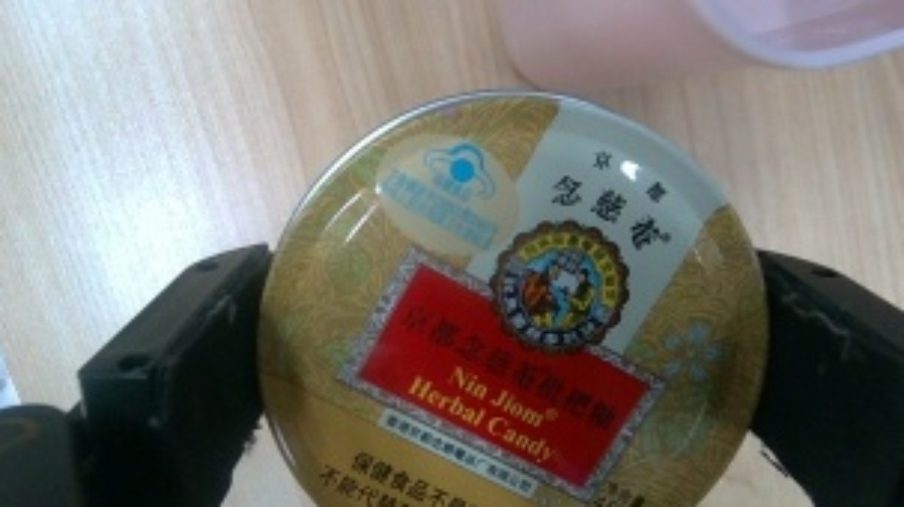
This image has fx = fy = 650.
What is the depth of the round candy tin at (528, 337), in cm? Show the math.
Physical span ≈ 6.6 cm
Opposite edges: (261, 337), (765, 337)
Span in the image = 765 − 261 = 504 px
Distance from the camera = focal length × physical span ÷ span in the image = 650 × 6.6 ÷ 504 = 8.5 cm
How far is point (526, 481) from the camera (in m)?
0.086
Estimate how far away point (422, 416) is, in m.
0.085
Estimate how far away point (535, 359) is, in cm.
8.3
